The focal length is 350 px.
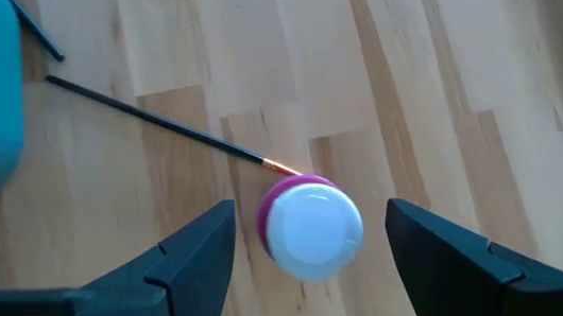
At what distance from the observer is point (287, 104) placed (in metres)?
0.20

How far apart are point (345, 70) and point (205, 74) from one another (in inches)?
3.20

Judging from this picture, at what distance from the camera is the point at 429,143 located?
0.656ft

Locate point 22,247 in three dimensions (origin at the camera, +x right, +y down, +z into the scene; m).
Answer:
(-0.138, 0.048, 0.185)

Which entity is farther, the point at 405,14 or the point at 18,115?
the point at 405,14

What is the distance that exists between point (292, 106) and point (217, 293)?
131mm

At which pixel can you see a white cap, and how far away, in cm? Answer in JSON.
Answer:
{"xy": [309, 226], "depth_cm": 9.4}

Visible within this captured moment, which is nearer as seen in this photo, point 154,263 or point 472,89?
point 154,263

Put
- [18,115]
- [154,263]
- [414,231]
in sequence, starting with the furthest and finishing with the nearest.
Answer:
[18,115] → [414,231] → [154,263]

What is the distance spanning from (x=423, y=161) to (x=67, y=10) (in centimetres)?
22.3

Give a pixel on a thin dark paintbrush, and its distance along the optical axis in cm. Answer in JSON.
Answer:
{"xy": [151, 119], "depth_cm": 19.2}

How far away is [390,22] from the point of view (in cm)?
20.5

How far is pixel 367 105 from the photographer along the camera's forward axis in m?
0.20

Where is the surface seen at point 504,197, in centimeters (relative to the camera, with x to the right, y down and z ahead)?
(13.1, 2.3, 20.0)

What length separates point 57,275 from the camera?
18.5 cm

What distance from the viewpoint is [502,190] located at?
0.656ft

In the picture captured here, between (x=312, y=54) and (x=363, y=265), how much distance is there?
0.12m

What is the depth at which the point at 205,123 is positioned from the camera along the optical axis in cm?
19.5

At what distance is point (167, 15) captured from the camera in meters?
0.20
